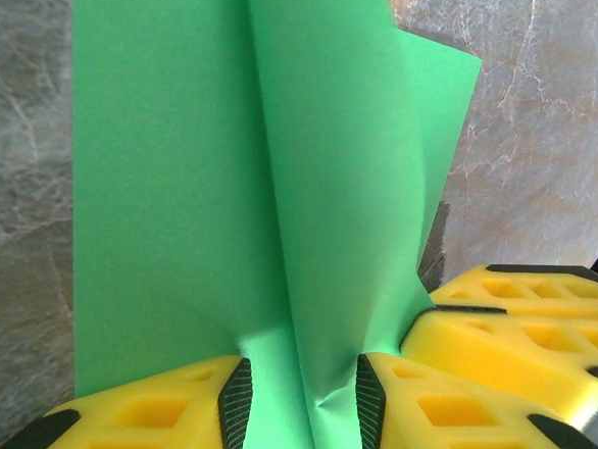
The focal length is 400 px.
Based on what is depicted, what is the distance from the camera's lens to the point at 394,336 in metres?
0.10

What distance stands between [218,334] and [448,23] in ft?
0.30

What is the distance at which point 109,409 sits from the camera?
64 millimetres

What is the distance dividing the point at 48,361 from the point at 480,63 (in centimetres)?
12.3

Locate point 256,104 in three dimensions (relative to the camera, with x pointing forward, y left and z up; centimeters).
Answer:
(7.1, 0.7, 2.1)

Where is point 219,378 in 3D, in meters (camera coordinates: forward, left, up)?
(0.076, 0.015, -0.029)

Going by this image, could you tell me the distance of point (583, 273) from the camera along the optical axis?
0.13 meters

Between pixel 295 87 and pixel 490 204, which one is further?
pixel 490 204

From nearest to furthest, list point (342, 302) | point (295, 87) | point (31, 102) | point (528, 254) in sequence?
point (31, 102) < point (295, 87) < point (342, 302) < point (528, 254)

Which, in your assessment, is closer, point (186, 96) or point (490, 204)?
point (186, 96)

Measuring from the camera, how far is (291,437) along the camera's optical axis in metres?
0.11

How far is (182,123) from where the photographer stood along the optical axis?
0.06m

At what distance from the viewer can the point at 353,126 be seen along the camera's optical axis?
84mm

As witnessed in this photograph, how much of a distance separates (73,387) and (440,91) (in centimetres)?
10.3

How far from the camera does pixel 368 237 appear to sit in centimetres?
9.5

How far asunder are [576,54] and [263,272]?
0.15 meters

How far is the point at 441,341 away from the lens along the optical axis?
0.10m

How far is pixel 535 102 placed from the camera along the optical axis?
14.3 cm

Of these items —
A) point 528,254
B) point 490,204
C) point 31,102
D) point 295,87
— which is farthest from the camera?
point 528,254

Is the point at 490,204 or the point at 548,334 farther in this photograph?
the point at 490,204

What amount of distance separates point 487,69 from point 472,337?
7.7 centimetres

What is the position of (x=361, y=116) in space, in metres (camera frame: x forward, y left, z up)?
(0.084, -0.013, 0.023)

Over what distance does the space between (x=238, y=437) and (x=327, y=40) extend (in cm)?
8.5
